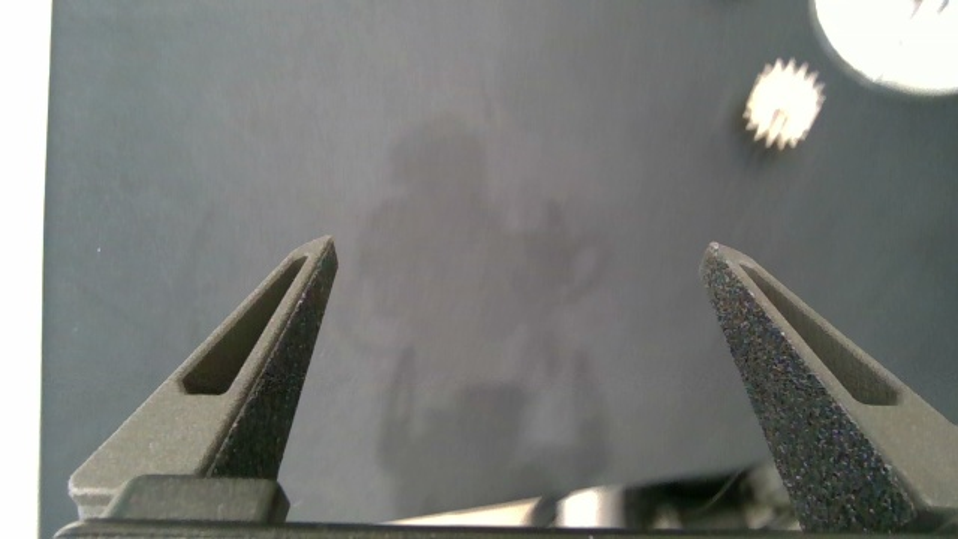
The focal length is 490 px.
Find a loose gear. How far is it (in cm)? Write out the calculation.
Location: (785, 102)
Opposite edges: (751, 89), (815, 119)
Size in pixels = sqrt((815 - 751)^2 + (119 - 89)^2) = 71 px
Real size ≈ 4.4 cm
Distance from the camera = focal length * real size / size in pixels = 490 * 4.4 / 71 = 30.4 cm
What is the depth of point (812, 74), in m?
0.335
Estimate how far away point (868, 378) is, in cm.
8.4
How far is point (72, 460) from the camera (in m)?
0.275
